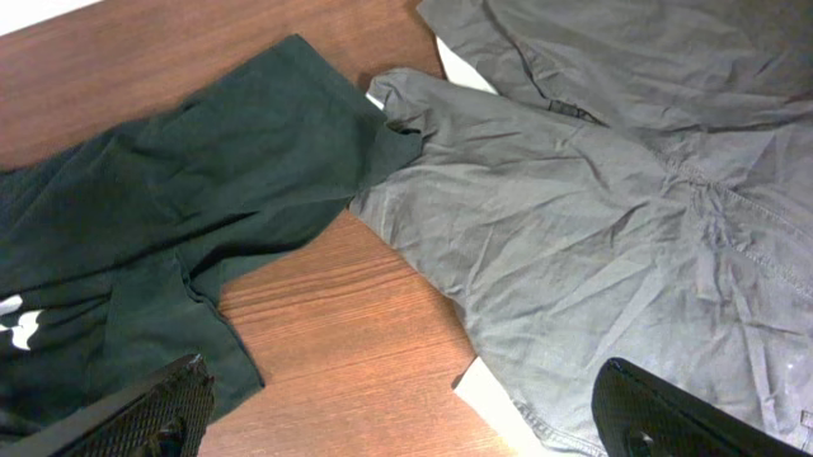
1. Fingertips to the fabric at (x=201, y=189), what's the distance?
42cm.
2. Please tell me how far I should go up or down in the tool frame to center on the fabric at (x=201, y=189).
8cm down.
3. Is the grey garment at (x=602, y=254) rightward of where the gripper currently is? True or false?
True.
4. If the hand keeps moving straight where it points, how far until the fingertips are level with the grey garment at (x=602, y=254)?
26cm.
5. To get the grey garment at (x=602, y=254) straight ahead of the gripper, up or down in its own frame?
Down.
